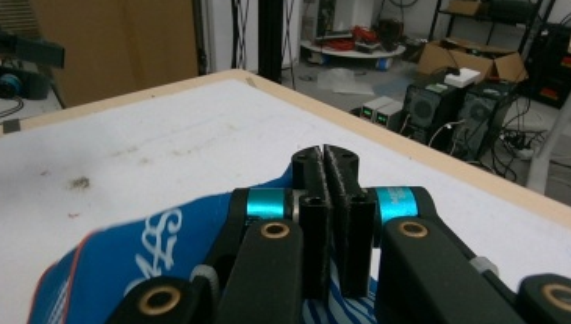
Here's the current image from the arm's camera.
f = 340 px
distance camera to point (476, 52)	8.0 ft
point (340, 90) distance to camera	8.0 ft
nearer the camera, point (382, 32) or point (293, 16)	Point (293, 16)
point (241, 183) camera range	1.3 ft
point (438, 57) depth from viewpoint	8.0 ft
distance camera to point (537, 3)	7.6 ft
